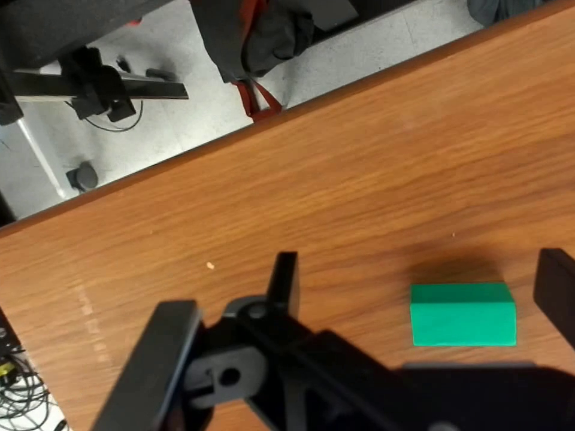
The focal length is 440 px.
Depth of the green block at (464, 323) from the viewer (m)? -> Roughly 0.263 m from the viewpoint.
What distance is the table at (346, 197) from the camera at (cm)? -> 28.1 cm.
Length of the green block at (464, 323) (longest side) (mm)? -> 61 mm, roughly.
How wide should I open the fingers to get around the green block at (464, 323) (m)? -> 0.038 m or so.
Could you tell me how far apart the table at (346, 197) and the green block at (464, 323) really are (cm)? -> ~10.6 cm
